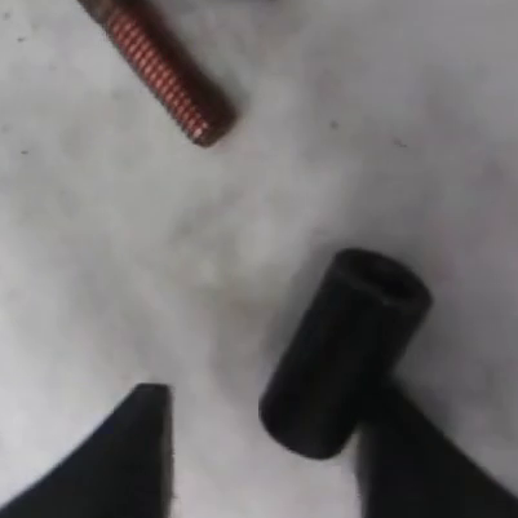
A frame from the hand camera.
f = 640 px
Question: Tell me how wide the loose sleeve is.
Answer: 1.6 centimetres

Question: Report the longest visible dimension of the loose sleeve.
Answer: 3.6 centimetres

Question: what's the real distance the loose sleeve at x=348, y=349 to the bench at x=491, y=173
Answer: 3.5 centimetres

